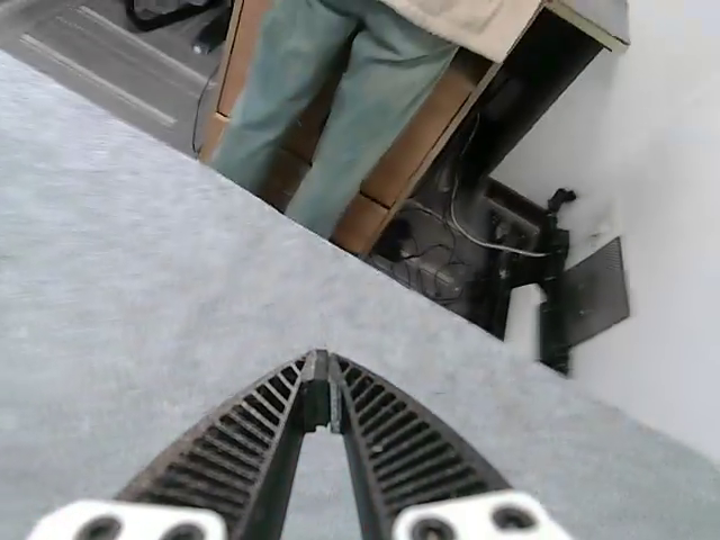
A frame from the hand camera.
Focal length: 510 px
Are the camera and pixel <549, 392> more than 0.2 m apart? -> Yes.
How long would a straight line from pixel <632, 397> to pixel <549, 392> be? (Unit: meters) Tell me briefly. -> Straight-line distance, pixel <632, 397> to pixel <549, 392>: 0.586 m.
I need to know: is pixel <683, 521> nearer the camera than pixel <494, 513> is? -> No.
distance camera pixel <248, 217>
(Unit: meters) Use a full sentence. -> The camera is separated from pixel <248, 217> by 0.485 m.
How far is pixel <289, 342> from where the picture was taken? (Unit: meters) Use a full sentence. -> The picture puts pixel <289, 342> at a depth of 0.434 m.
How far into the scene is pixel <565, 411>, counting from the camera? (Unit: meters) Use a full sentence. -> In camera coordinates, pixel <565, 411> has a depth of 0.513 m.
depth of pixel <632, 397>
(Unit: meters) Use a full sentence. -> The camera depth at pixel <632, 397> is 0.980 m.
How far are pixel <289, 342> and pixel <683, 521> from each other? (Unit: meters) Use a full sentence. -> A string stretched from pixel <289, 342> to pixel <683, 521> would measure 0.424 m.
